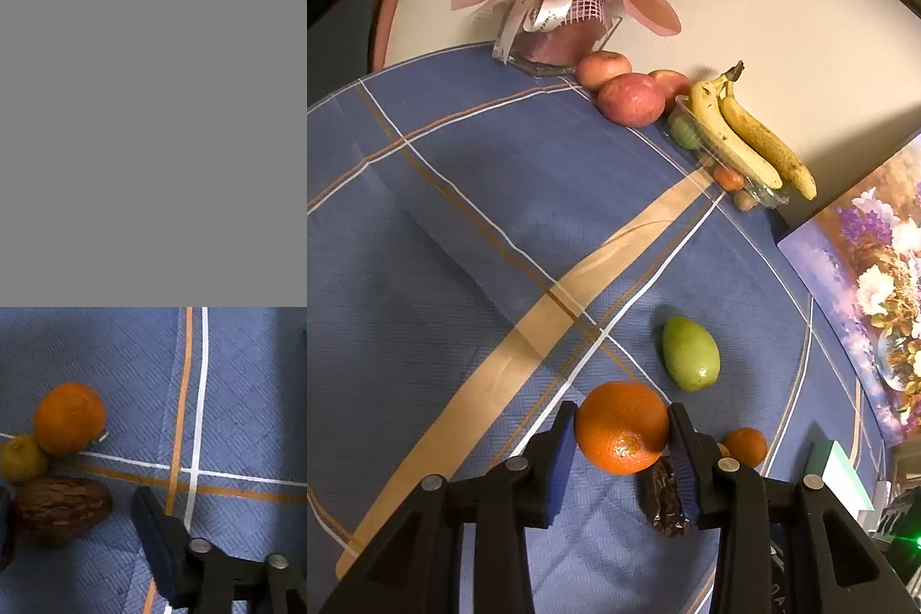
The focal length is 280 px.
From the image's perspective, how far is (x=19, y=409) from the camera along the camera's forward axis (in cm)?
15.1

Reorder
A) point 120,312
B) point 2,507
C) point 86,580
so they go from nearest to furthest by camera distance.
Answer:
point 2,507 < point 86,580 < point 120,312

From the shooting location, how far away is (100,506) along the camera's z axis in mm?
123

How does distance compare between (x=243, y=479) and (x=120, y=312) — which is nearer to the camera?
(x=243, y=479)

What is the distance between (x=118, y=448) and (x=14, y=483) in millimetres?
57

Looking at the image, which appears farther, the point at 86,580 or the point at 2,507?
the point at 86,580

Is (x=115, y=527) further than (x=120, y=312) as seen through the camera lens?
No

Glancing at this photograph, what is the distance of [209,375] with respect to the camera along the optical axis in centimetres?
14.7

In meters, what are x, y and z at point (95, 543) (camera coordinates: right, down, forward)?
(-0.027, 0.042, 0.134)

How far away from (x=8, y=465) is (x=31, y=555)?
51 millimetres

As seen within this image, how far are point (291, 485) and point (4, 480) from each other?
0.514 ft

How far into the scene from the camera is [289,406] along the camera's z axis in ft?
0.46

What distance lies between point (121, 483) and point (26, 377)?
9.0 centimetres

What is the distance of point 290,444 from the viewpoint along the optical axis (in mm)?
137

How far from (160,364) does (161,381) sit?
0.01 meters

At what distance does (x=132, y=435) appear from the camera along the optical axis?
144mm

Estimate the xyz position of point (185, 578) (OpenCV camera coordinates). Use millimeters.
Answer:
(11, 34, 76)

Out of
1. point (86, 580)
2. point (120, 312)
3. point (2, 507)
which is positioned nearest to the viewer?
point (2, 507)

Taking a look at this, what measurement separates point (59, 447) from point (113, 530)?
0.160 feet

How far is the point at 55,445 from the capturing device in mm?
122

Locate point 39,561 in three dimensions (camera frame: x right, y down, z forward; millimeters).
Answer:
(-57, 56, 133)

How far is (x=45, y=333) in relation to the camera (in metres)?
0.16

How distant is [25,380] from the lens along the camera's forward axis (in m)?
0.15
